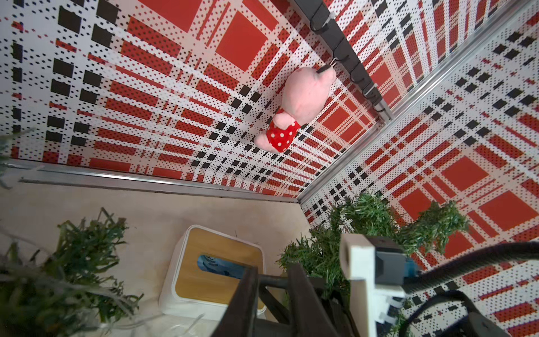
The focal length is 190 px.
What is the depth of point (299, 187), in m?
0.815
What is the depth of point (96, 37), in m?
0.260
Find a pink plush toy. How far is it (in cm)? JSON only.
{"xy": [306, 91], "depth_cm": 34.2}
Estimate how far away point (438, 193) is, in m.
0.563
